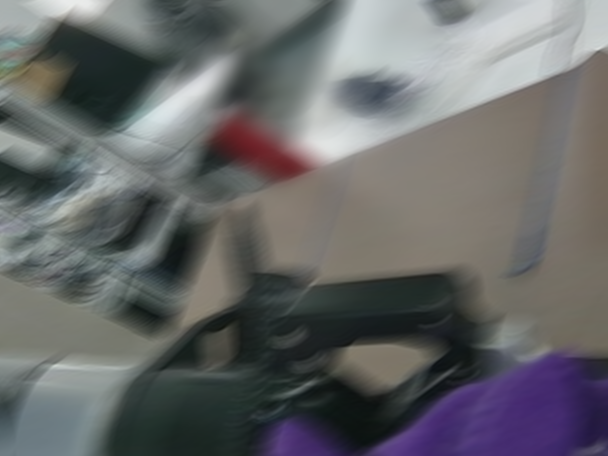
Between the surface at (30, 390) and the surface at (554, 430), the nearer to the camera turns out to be the surface at (554, 430).
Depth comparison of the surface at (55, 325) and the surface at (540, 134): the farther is the surface at (55, 325).
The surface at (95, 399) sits 0.30 m from the camera.
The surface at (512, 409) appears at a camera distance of 0.16 m.
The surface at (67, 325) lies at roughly 1.81 m from the camera.
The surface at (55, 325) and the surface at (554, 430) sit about 1.75 m from each other.
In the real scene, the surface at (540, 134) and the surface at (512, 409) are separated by 0.76 m, point to point.
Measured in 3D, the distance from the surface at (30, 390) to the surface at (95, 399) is 0.03 m.
